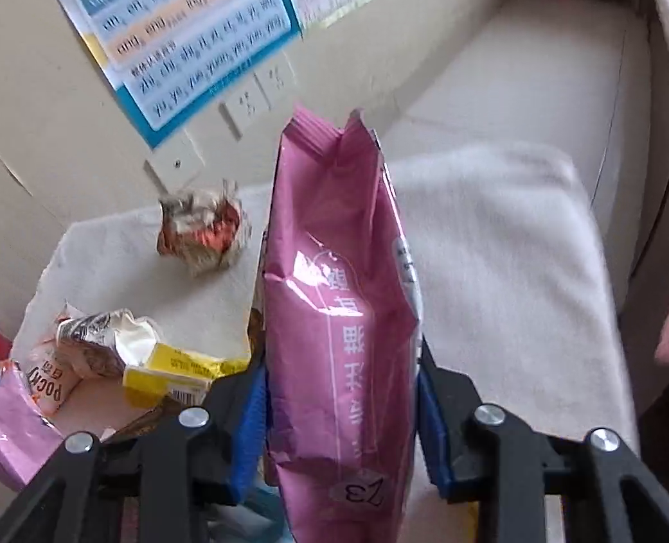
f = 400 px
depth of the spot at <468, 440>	76 mm
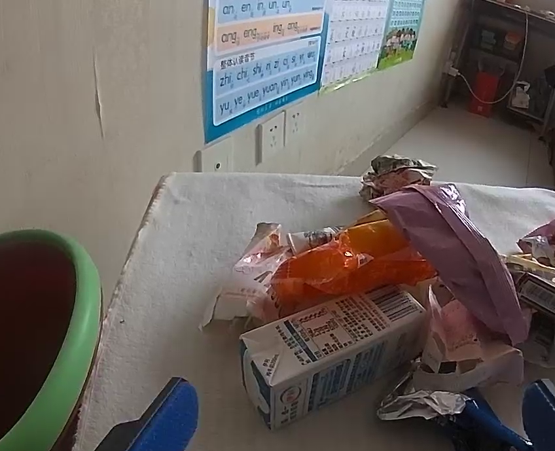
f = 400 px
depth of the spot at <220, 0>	555 mm
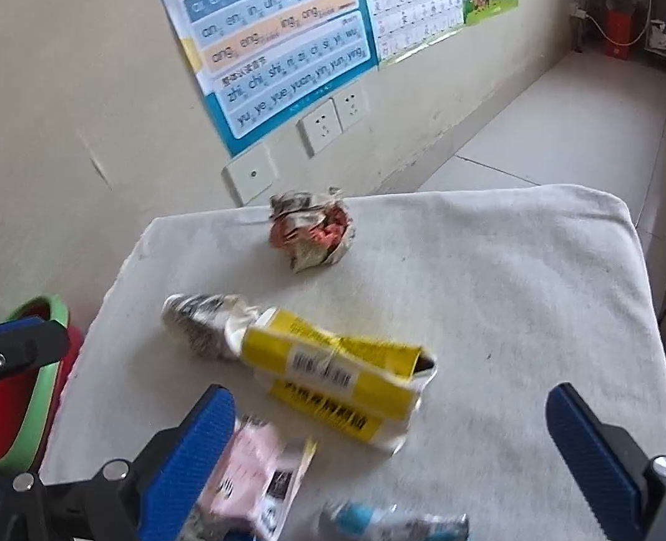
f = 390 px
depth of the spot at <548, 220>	294 mm
